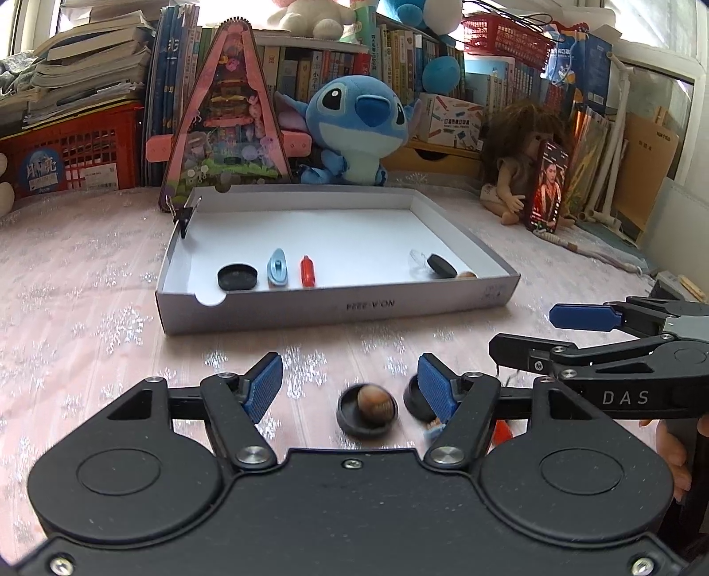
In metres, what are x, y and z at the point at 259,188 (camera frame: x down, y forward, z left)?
(-0.113, 0.387, 0.114)

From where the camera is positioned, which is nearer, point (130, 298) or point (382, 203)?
point (130, 298)

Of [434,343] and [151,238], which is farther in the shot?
[151,238]

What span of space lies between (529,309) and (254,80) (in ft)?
1.299

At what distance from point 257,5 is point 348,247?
0.555 meters

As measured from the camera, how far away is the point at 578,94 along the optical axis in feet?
1.891

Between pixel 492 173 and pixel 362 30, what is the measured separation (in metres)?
0.361

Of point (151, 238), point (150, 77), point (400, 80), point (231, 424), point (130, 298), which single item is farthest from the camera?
point (400, 80)

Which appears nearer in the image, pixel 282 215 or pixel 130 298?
pixel 130 298

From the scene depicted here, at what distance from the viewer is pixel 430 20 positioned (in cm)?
48.0

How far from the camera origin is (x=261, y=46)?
41.1 cm

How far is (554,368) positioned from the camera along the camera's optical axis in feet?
0.413

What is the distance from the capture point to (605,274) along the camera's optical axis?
16.49 inches

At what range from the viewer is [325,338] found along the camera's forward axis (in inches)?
8.95

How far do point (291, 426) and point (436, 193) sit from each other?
0.473 metres

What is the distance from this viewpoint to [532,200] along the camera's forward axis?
0.500 m

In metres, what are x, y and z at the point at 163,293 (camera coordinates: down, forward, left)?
(0.008, 0.183, 0.118)

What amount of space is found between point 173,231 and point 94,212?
0.212 m

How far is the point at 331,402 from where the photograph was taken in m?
0.183

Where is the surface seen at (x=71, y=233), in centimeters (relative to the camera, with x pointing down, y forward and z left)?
(-5.6, 28.7, 33.7)

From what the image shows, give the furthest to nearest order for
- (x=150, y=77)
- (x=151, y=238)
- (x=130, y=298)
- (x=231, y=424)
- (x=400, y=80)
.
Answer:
(x=400, y=80) > (x=150, y=77) > (x=151, y=238) > (x=130, y=298) > (x=231, y=424)

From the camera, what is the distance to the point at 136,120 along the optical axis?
0.376 metres

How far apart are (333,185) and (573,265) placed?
371 mm
